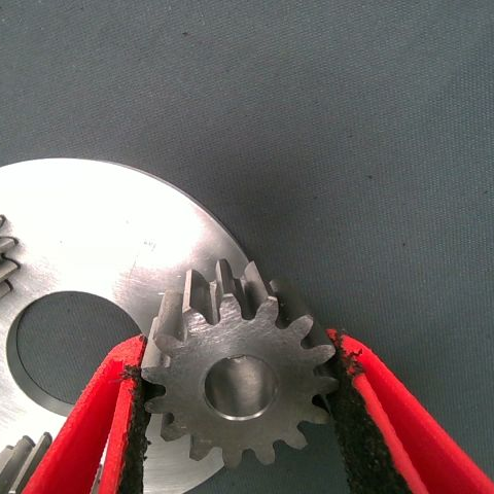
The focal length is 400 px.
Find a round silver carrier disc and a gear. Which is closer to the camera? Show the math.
Round silver carrier disc: pixel (105, 231), depth ≈ 12.5 cm
Gear: pixel (237, 352), depth ≈ 8.0 cm
Comparison: 8.0 < 12.5
Answer: gear
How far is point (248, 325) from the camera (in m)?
0.079
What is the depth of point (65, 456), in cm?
6.5
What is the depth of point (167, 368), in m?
0.081
